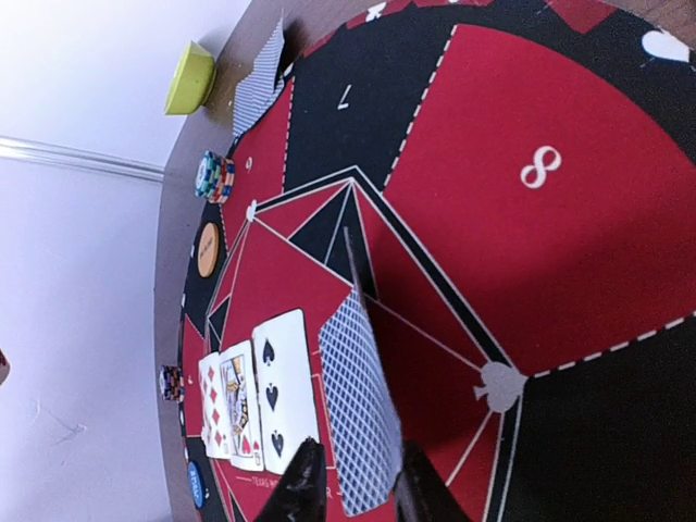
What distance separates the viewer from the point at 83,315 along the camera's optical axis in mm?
523

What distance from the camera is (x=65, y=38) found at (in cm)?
36.3

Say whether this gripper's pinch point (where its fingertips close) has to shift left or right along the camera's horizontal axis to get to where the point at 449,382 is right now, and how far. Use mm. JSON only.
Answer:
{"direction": "right", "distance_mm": 29}

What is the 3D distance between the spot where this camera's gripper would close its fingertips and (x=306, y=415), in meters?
0.079

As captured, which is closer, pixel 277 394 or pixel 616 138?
pixel 616 138

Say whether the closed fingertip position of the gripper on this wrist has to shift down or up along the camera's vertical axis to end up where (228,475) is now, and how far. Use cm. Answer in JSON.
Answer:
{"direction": "down", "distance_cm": 11.3}

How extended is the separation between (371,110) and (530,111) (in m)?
0.080

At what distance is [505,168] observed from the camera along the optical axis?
105 mm

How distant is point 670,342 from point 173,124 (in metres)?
0.714

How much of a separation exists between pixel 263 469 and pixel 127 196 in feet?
2.188

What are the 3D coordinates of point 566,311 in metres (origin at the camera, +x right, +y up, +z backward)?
(0.056, -0.014, -0.085)

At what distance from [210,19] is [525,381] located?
0.548 metres

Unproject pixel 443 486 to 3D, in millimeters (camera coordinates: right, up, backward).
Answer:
(19, -48, -66)

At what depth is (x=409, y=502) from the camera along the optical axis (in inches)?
2.63

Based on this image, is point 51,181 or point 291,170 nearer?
point 291,170

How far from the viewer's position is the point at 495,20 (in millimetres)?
110

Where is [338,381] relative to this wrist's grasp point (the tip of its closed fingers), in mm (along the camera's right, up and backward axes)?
(-7, 6, -50)

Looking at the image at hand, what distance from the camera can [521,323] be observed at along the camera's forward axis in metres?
0.095

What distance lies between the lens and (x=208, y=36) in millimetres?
441

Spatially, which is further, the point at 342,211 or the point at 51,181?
the point at 51,181

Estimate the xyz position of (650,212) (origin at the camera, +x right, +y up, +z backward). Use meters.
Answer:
(0.073, 0.011, -0.070)

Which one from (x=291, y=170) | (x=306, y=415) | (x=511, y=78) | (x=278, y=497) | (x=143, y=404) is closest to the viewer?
(x=278, y=497)

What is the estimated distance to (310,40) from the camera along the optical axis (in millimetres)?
230

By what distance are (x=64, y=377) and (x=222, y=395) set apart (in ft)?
1.464

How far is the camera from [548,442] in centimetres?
8.2

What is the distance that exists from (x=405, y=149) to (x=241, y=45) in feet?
1.129

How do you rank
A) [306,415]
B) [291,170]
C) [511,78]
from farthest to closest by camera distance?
[291,170]
[306,415]
[511,78]
